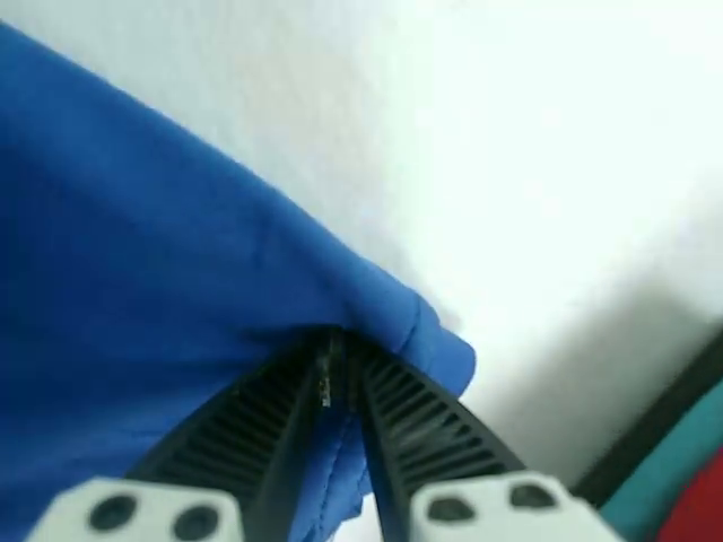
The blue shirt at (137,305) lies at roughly 12.3 cm from the camera.
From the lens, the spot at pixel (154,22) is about 11.1 cm away.
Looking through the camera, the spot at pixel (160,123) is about 11.3 cm away.
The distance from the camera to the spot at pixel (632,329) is 14.0 cm.
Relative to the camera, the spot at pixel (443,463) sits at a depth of 8.6 cm.
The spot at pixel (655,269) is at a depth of 13.7 cm.
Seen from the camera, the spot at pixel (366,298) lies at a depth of 12.3 cm.
